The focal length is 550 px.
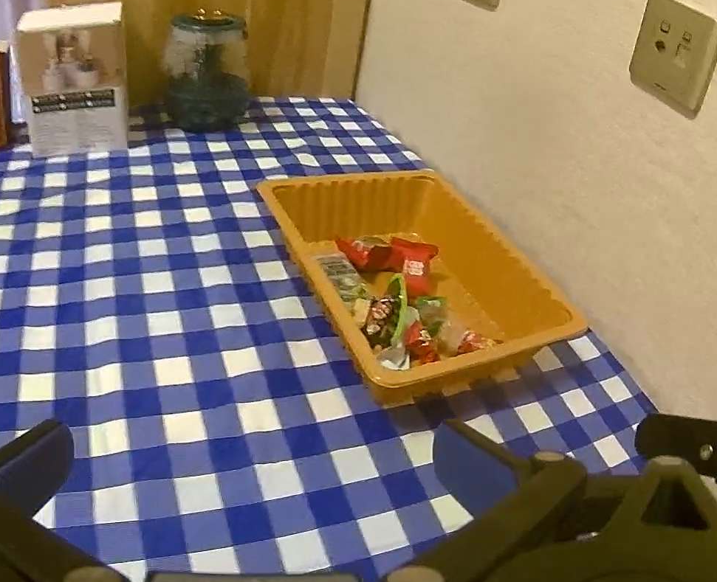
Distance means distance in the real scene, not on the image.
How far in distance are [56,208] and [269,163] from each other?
280 mm

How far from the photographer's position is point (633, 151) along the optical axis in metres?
0.476

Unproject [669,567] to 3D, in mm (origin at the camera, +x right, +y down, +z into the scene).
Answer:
(45, 37, 60)

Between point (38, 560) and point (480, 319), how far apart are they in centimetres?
50.1

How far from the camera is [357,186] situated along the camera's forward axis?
1.897ft

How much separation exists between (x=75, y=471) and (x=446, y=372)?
26.2cm

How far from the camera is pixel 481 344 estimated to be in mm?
474

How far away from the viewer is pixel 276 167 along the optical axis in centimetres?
69.8

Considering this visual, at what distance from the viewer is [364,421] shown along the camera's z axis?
409 mm

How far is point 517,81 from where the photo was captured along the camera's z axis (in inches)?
23.66

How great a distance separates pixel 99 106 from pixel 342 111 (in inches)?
16.13

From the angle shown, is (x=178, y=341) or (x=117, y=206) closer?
(x=178, y=341)

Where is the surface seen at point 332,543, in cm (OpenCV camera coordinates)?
(-1.1, 15.9, 32.5)

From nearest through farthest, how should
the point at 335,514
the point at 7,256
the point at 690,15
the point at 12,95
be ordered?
the point at 335,514
the point at 690,15
the point at 7,256
the point at 12,95

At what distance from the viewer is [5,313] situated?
0.415m

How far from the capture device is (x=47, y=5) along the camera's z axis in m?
0.623

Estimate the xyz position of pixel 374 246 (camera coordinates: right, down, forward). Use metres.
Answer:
(0.015, -0.043, 0.533)

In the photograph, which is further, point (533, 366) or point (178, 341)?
point (533, 366)

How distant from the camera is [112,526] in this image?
0.298 meters

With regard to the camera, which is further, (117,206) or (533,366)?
(117,206)

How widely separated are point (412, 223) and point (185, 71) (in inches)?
14.63

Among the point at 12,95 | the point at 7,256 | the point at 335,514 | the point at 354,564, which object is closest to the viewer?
the point at 354,564

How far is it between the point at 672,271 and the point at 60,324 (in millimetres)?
552
